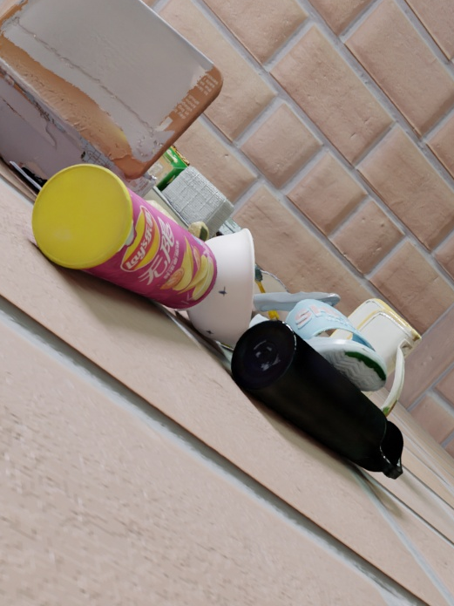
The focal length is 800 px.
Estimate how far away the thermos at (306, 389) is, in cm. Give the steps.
Edges: (239, 337), (402, 473)
Real size across the view ≈ 20.6 cm
Apparent size = √((402 − 239)² + (473 − 337)²) = 212 px
Distance from the camera = focal length × real size ÷ apparent size = 800 × 20.6 ÷ 212 = 77.7 cm
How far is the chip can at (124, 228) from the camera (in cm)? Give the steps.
Edges: (35, 200), (217, 268)
Real size across the view ≈ 15.3 cm
Apparent size = √((217 − 35)² + (268 − 200)²) = 194 px
Distance from the camera = focal length × real size ÷ apparent size = 800 × 15.3 ÷ 194 = 63.1 cm
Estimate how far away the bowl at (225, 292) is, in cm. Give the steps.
Edges: (247, 229), (213, 341)
Real size across the view ≈ 11.2 cm
Apparent size = √((247 − 213)² + (341 − 229)²) = 117 px
Distance from the camera = focal length × real size ÷ apparent size = 800 × 11.2 ÷ 117 = 76.6 cm
